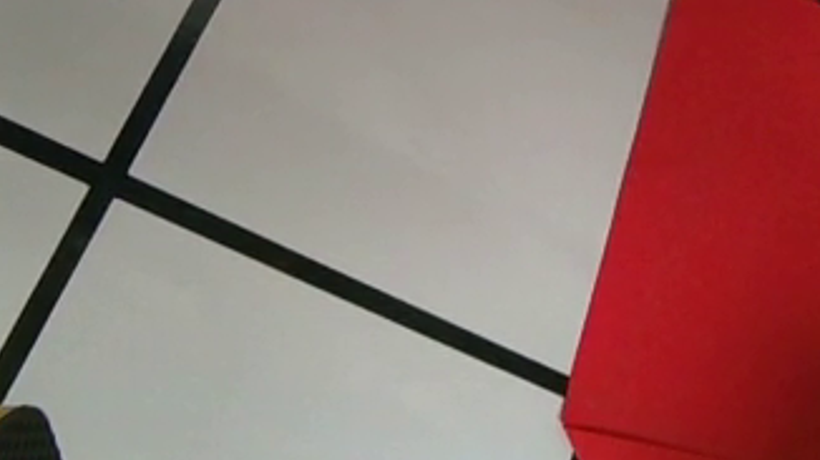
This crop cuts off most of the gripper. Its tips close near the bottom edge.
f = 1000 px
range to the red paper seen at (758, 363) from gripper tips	12.7 cm
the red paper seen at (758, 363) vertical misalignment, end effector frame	7.2 cm down
